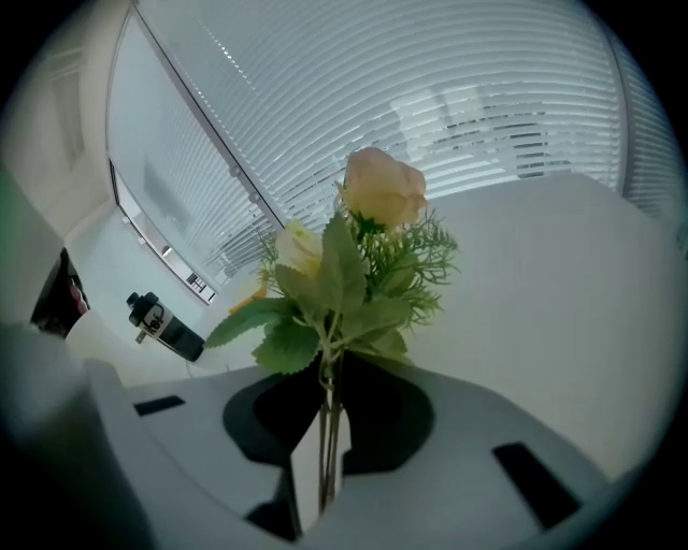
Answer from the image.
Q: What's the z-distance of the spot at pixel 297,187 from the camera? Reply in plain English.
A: The spot at pixel 297,187 appears at a camera distance of 403 mm.
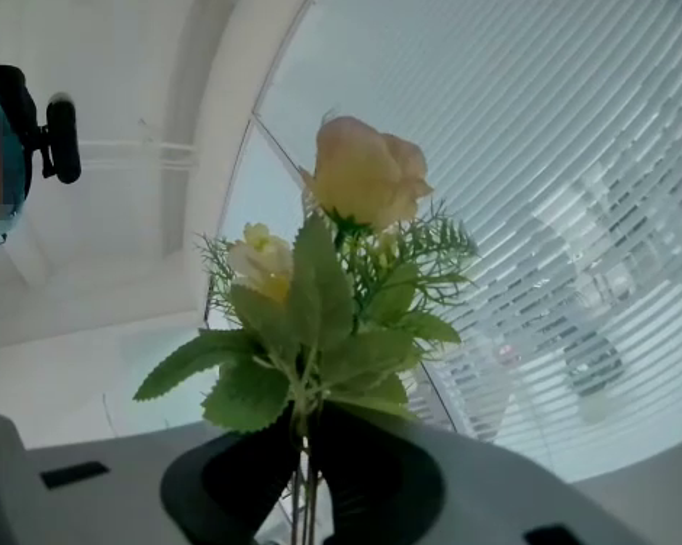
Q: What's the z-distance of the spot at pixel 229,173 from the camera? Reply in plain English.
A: The spot at pixel 229,173 appears at a camera distance of 1050 mm.
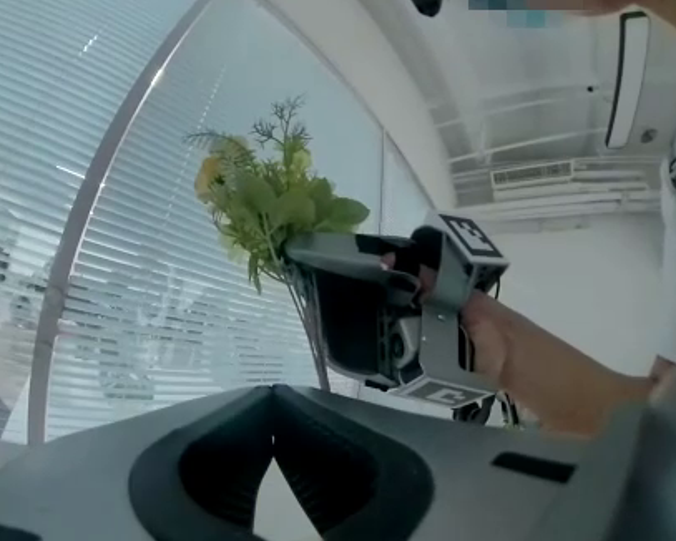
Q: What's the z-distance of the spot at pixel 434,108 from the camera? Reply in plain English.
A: The spot at pixel 434,108 appears at a camera distance of 2391 mm.
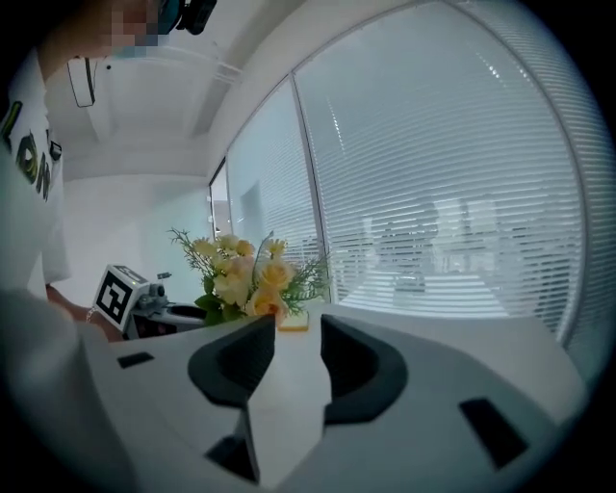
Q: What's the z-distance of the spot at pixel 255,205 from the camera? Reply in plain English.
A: The spot at pixel 255,205 appears at a camera distance of 1035 mm.
